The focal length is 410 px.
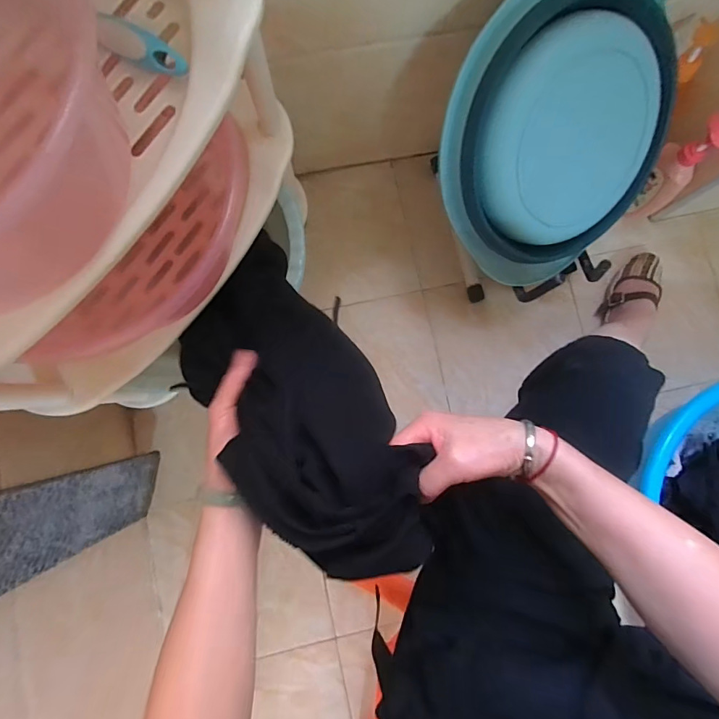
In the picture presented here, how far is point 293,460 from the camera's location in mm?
332

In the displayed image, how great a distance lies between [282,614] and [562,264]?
2.646 ft

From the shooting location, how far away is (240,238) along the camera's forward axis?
51.1 centimetres

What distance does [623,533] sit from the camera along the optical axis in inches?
11.18

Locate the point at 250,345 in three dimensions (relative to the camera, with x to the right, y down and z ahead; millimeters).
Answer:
(-111, -16, 426)

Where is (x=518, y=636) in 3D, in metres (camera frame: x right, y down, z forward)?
(0.155, 0.269, 0.404)

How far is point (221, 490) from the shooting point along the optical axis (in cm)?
38.9

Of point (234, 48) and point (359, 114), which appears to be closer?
point (234, 48)

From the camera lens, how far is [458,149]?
512mm

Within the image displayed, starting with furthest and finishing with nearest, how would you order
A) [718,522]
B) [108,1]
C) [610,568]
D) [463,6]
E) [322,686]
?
[322,686] > [718,522] > [463,6] > [108,1] > [610,568]

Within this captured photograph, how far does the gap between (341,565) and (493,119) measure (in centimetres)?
51.1

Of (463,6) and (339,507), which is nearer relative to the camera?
(339,507)

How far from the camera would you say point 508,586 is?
425mm

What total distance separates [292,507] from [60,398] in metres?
0.337

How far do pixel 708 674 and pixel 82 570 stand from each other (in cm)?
71.9

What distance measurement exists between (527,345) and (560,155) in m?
0.379

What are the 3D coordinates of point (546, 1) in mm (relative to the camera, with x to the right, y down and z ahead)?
(210, -403, 445)

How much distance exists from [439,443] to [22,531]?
1.450ft

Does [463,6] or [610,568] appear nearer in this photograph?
[610,568]

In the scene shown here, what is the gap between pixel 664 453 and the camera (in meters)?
0.631

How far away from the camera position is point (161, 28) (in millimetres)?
348

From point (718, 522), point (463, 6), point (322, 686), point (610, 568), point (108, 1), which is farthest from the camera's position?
point (322, 686)

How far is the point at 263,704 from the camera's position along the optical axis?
74.3 centimetres
